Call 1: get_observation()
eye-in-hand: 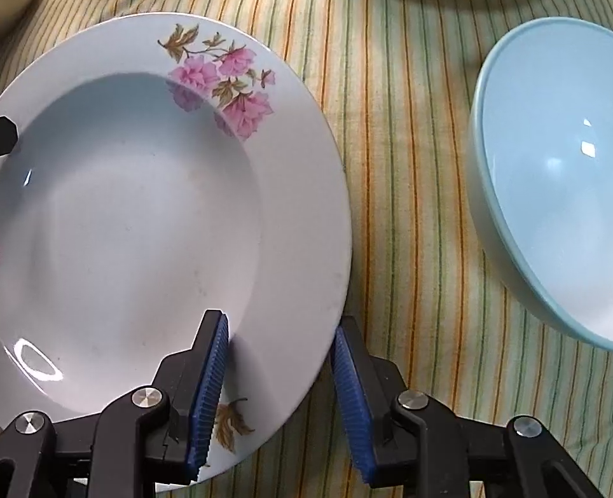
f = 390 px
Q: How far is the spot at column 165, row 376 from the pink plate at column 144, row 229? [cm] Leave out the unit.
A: 8.2
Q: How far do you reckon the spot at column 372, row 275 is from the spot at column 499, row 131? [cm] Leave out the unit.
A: 7.0
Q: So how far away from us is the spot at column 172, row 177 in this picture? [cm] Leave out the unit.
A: 15.2
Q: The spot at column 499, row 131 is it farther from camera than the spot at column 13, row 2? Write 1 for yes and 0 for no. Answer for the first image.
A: 0
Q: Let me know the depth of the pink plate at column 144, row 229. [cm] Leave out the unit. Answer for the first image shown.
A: 15.2
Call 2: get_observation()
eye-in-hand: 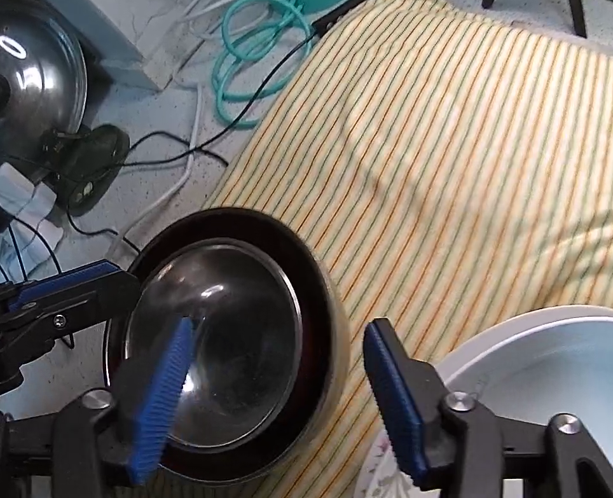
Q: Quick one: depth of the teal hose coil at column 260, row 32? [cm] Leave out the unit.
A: 43.2
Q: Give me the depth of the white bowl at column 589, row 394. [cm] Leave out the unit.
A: 14.4
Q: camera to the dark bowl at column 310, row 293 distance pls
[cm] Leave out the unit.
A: 17.5
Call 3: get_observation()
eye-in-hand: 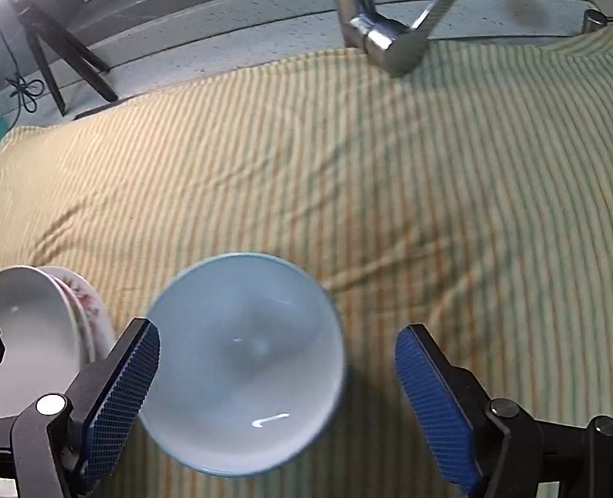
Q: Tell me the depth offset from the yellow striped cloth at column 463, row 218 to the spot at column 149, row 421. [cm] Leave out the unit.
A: -7.2
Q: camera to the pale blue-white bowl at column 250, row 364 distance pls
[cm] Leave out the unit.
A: 22.1
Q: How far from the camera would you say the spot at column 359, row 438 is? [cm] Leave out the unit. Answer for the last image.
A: 19.9
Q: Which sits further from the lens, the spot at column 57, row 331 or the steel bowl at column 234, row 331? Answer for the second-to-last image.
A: steel bowl at column 234, row 331
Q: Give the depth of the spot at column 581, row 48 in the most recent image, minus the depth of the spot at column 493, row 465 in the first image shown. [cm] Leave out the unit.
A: 19.5
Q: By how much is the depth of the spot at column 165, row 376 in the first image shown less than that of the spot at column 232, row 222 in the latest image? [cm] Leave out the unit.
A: 18.9
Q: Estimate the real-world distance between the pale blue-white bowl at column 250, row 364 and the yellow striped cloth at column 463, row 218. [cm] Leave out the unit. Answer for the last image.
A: 16.0
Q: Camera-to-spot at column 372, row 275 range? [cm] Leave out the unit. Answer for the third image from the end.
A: 14.6
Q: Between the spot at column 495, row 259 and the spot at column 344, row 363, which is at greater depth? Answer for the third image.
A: spot at column 495, row 259
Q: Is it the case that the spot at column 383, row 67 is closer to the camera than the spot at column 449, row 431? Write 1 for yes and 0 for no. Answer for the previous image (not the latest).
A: 0
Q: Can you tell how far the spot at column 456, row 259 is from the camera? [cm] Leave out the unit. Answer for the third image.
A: 22.9
